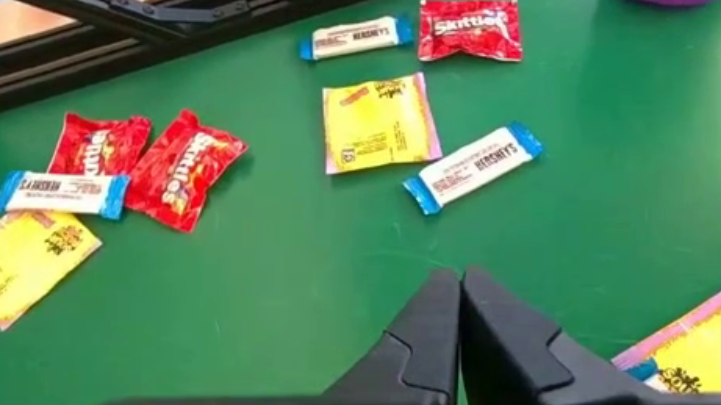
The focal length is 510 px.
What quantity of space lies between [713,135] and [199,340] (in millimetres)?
361

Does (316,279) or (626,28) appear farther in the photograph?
(626,28)

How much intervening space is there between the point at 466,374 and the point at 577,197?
258 mm

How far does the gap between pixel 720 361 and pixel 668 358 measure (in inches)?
0.97

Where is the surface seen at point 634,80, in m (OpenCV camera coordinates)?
(0.204, -0.091, 0.358)

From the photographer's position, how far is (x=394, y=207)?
0.342m

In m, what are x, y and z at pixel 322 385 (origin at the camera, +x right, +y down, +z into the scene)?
(-0.020, 0.103, 0.289)

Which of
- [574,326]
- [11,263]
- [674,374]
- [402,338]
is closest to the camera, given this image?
[402,338]

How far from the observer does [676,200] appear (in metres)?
0.301

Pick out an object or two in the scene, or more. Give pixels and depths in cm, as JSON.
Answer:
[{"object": "yellow packet", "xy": [718, 346], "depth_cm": 24.6}]

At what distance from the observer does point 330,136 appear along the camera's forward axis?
1.232ft

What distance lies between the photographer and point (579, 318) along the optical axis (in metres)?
0.276

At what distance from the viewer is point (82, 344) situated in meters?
0.335

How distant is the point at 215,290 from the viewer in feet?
1.103

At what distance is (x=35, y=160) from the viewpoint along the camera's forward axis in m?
0.434

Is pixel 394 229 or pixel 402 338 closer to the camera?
pixel 402 338

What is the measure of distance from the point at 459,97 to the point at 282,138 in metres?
0.138

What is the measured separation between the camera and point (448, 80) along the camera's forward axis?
394 mm
